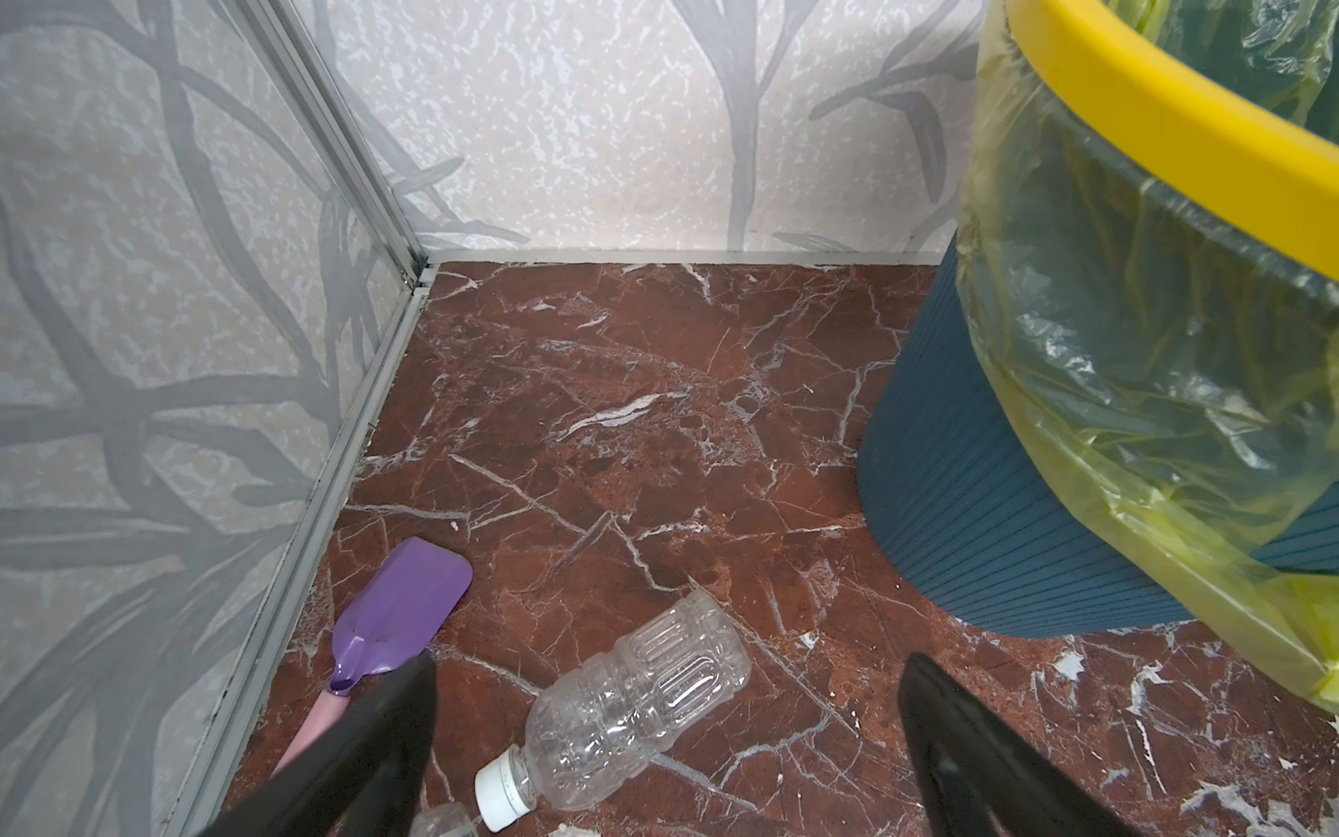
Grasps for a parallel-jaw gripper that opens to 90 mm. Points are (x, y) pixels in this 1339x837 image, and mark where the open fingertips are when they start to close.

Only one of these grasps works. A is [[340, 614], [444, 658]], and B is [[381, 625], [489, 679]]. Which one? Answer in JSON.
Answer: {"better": "A", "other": "finger_hits_object"}

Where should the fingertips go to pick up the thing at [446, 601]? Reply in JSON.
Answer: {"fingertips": [[348, 598], [451, 649]]}

